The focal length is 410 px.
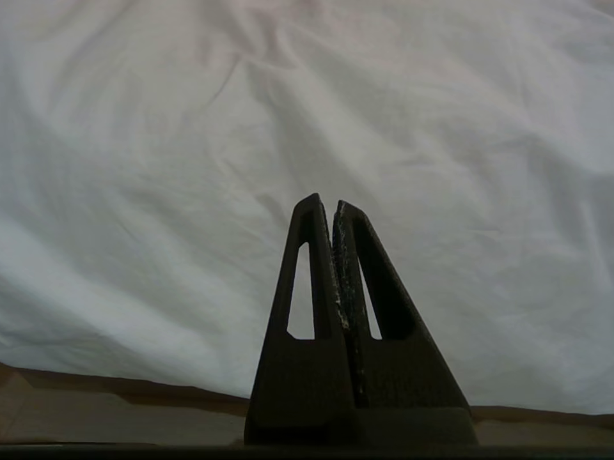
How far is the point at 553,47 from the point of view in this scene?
0.341 metres

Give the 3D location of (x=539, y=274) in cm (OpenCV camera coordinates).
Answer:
(17.1, 3.3, 30.1)

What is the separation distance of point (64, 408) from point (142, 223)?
607 millimetres

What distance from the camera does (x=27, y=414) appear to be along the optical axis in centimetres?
70.3

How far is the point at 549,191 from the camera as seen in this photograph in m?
0.293

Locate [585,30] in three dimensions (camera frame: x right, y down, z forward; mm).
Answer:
(240, -172, 352)

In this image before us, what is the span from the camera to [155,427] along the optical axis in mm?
690

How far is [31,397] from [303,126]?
749 mm

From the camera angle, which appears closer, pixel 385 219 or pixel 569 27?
pixel 385 219

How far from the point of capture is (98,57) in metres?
0.330

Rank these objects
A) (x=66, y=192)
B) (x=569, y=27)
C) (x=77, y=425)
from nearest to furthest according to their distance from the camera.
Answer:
(x=66, y=192)
(x=569, y=27)
(x=77, y=425)

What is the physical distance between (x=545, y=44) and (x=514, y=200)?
0.153m

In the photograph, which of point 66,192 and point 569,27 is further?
point 569,27

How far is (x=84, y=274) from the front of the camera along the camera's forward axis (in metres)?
0.298

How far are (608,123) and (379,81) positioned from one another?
173 mm

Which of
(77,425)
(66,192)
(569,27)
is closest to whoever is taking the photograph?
(66,192)

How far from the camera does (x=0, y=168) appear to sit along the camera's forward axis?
0.951 ft

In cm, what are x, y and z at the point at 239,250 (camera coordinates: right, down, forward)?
(-5.1, 1.5, 31.3)

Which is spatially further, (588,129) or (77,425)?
(77,425)

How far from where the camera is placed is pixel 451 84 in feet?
1.029

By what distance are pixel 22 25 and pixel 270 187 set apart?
256mm

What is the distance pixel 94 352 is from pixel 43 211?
0.363 feet

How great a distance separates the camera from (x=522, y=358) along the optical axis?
12.45 inches
